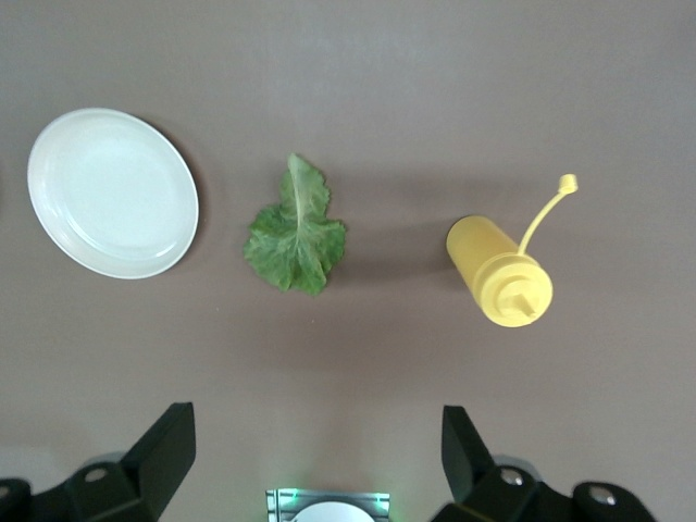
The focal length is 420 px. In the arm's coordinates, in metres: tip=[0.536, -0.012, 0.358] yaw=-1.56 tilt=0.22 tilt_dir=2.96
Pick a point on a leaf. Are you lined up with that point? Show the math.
Leaf: pixel (294, 247)
Spot straight below the gripper: (351, 213)
Gap right in the picture ≈ -0.069 m
Gap up in the picture ≈ -0.037 m
Picture right, in the arm's axes = (cos(yaw), sin(yaw)) = (cos(-1.56), sin(-1.56)) = (0.011, -1.000)
Picture up, in the arm's axes = (-sin(yaw), cos(yaw)) = (1.000, 0.011)
Move = gap right · picture right + gap up · picture up = -0.069 · (0.011, -1.000) + (-0.037) · (1.000, 0.011) = (-0.038, 0.069) m
New position = tip + move = (0.536, -0.012) + (-0.038, 0.069) = (0.498, 0.057) m
Distance to move = √((-0.038)² + 0.069²) = 0.079 m
Lined up (within 0.02 m)? 0.079 ≥ 0.02, so no
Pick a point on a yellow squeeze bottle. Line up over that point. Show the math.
Yellow squeeze bottle: pixel (506, 280)
Spot straight below the gripper: (351, 213)
Gap right in the picture ≈ 0.112 m
Gap up in the picture ≈ 0.006 m, ignoring height (the point only appears below the landing spot because of the viewpoint)
Picture right, in the arm's axes = (cos(yaw), sin(yaw)) = (cos(-1.56), sin(-1.56)) = (0.011, -1.000)
Picture up, in the arm's axes = (-sin(yaw), cos(yaw)) = (1.000, 0.011)
Move = gap right · picture right + gap up · picture up = 0.112 · (0.011, -1.000) + 0.006 · (1.000, 0.011) = (0.007, -0.112) m
New position = tip + move = (0.536, -0.012) + (0.007, -0.112) = (0.543, -0.124) m
Distance to move = √(0.007² + (-0.112)²) = 0.112 m
Lined up before the move (within 0.02 m)? 0.112 ≥ 0.02, so no
